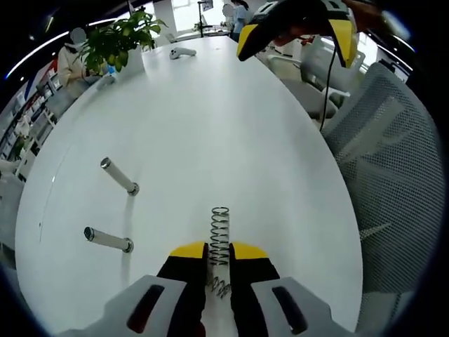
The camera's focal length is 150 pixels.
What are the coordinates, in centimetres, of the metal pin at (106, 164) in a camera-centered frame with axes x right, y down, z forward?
(-10.7, -1.0, 11.0)
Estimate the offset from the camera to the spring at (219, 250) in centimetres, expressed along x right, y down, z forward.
(-0.1, 6.9, 12.2)
